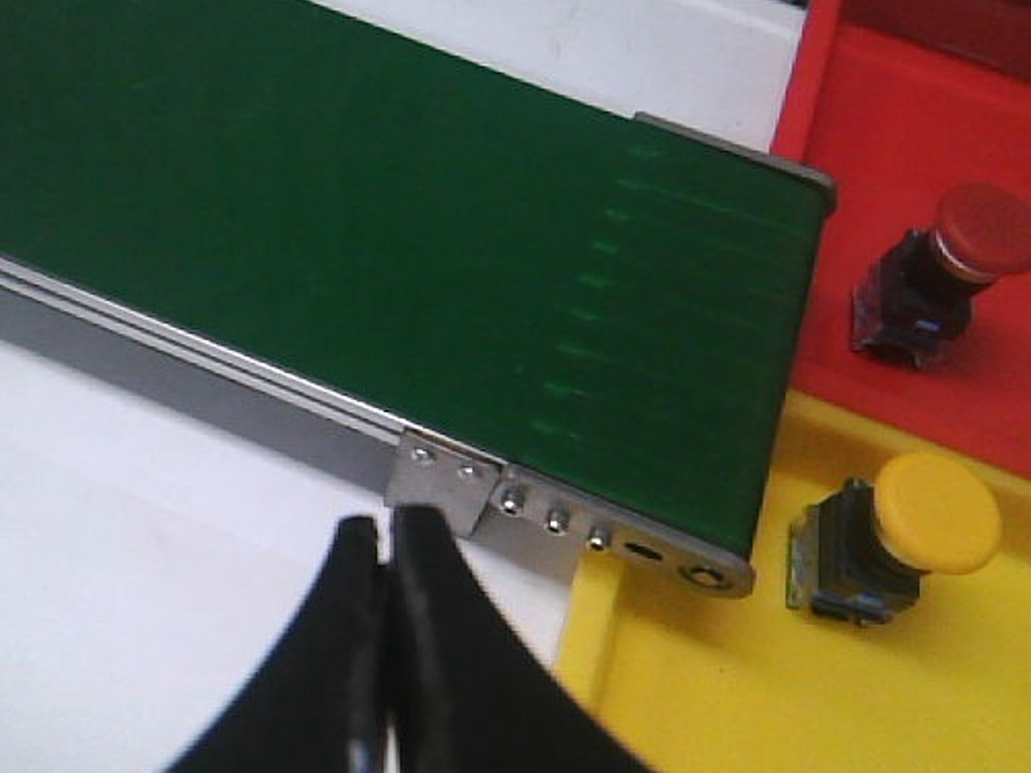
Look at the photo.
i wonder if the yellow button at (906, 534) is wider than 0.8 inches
Yes
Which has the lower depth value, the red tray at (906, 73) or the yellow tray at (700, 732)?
The yellow tray
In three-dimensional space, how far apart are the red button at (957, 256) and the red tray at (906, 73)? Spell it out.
Seven inches
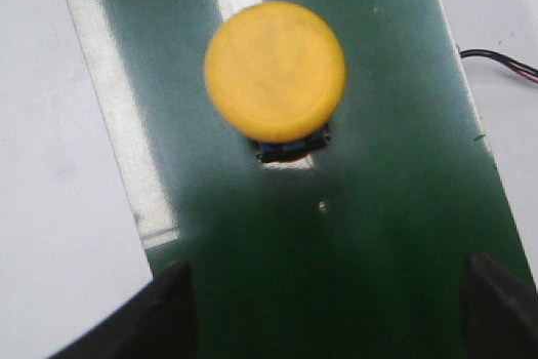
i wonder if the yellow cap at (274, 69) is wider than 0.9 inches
Yes
